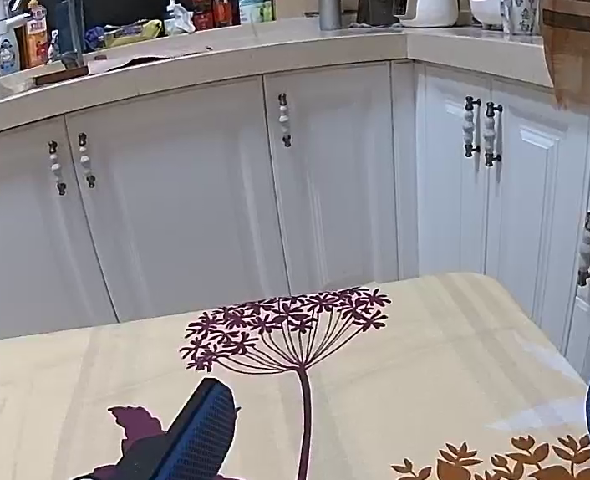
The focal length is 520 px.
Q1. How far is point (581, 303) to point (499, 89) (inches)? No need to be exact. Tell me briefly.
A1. That's roughly 16 inches.

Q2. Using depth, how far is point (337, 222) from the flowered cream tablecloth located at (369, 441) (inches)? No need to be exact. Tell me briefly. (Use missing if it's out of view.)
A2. Around 38 inches, point to point.

